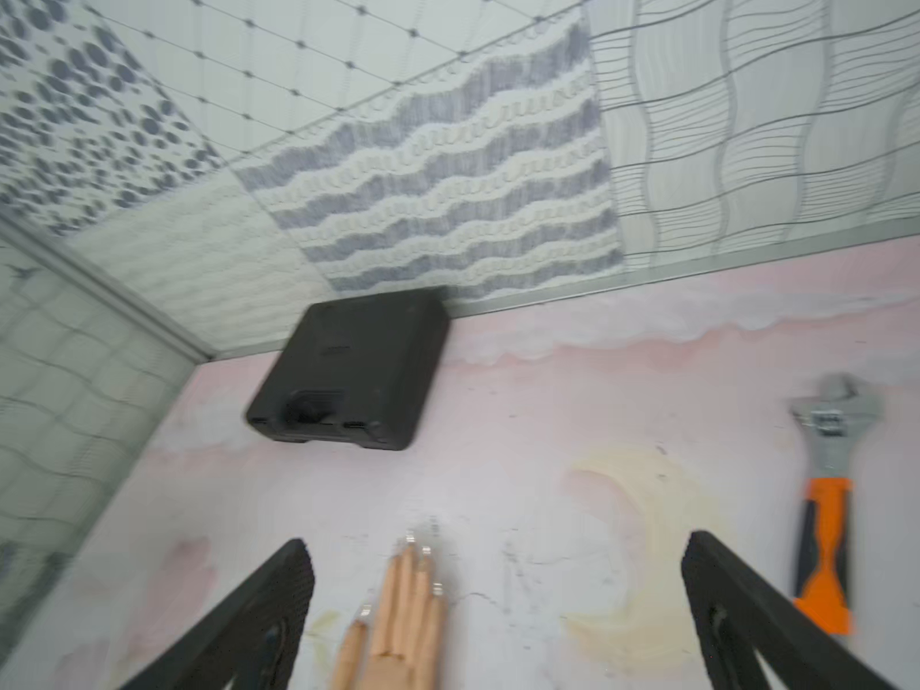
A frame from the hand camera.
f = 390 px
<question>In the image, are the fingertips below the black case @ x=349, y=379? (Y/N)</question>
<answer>Y.</answer>
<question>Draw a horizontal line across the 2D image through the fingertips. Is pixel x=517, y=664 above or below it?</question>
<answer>Pixel x=517, y=664 appears below the fingertips in the 2D image.</answer>
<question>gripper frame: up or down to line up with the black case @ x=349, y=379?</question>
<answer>Move the gripper down.</answer>
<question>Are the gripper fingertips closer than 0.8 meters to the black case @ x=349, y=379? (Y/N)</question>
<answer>Y.</answer>
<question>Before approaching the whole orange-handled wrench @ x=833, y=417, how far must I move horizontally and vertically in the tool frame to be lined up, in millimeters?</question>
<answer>It's 258 millimeters right and 95 millimeters down.</answer>
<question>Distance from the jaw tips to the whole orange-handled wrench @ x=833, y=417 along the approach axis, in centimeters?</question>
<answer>Close to 17.7 centimeters.</answer>
